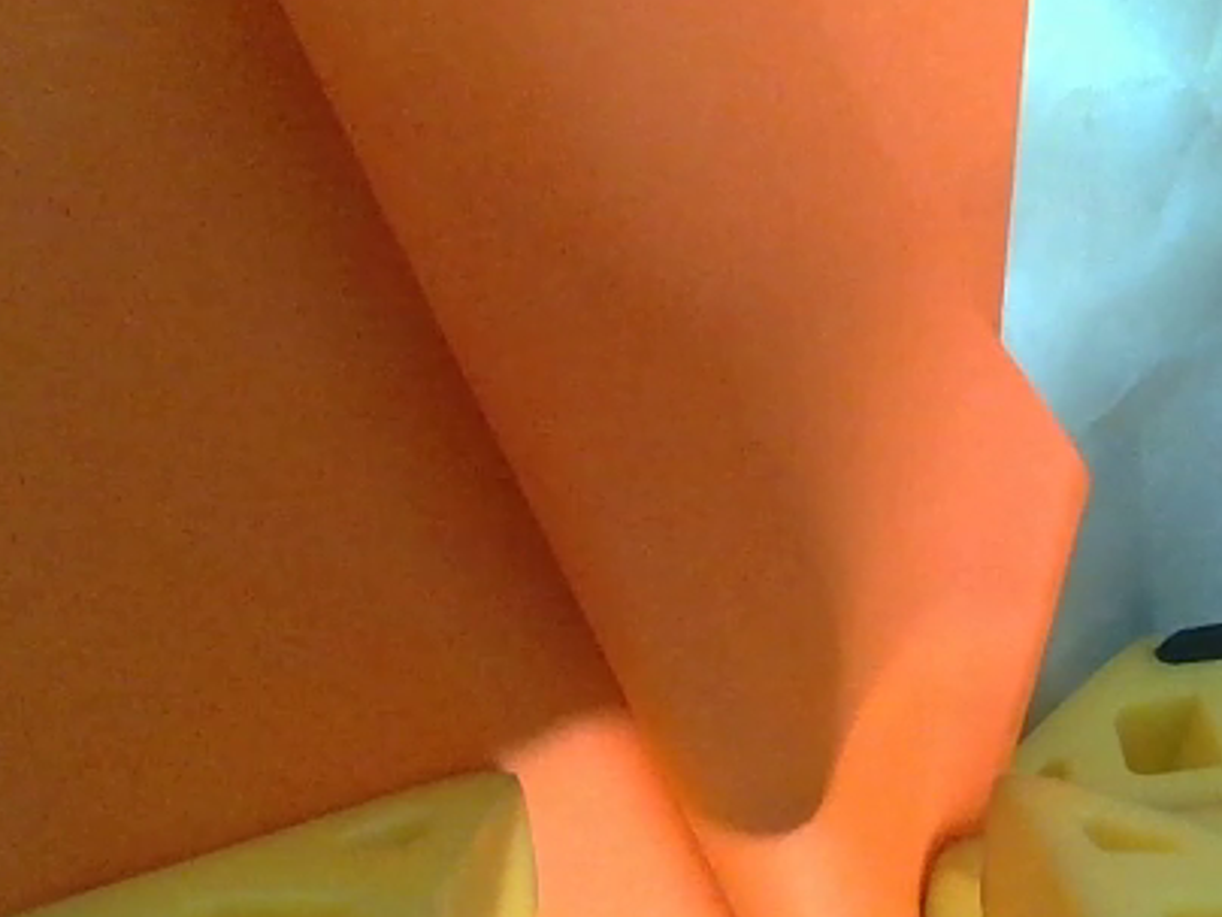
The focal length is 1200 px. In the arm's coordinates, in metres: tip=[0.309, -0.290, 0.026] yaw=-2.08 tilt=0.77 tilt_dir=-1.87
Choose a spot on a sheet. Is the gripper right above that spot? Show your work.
Sheet: at (703, 358)
Where the gripper would land: (695, 792)
Offset right in the image ≈ 0.001 m
Offset up in the image ≈ 0.038 m
Image right, in the arm's axes = (cos(yaw), sin(yaw)) = (cos(-2.08), sin(-2.08)) = (-0.487, -0.873)
Image up, in the arm's axes = (-sin(yaw), cos(yaw)) = (0.873, -0.487)
Move = offset right × image right + offset up × image up = 0.001 × (-0.487, -0.873) + 0.038 × (0.873, -0.487) = (0.033, -0.019) m
Target = tip + move = (0.309, -0.290) + (0.033, -0.019) = (0.342, -0.309) m
Length of the move = √(0.033² + (-0.019)²) = 0.038 m
Lined up (within 0.02 m)? 0.038 ≥ 0.02, so no
